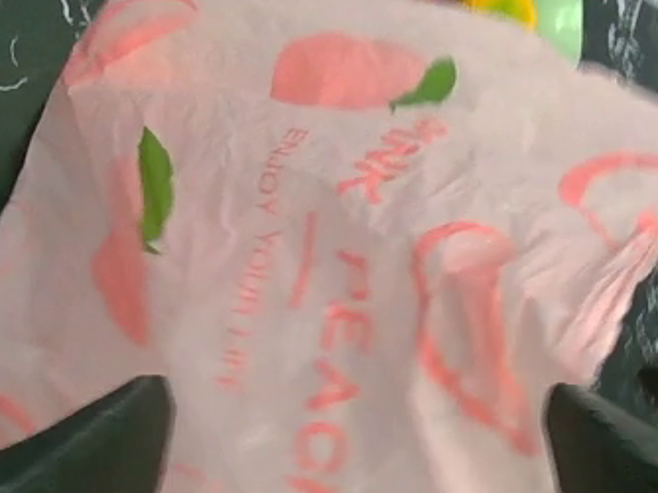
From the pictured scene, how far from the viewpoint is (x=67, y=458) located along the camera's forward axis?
0.109 meters

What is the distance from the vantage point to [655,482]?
97 mm

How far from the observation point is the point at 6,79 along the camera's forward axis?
14.92 inches

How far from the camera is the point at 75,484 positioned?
111 millimetres

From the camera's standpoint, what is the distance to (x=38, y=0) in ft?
1.318

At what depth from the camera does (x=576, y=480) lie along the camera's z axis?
13.3 cm

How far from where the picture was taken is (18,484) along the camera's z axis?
0.094 meters
